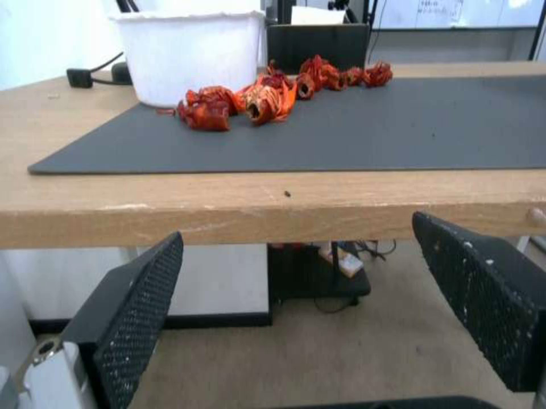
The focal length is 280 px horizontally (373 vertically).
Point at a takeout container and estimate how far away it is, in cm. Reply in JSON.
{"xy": [194, 47], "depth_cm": 34.3}
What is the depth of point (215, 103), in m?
0.294
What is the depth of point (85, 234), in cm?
18.8
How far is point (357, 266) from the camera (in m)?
1.239
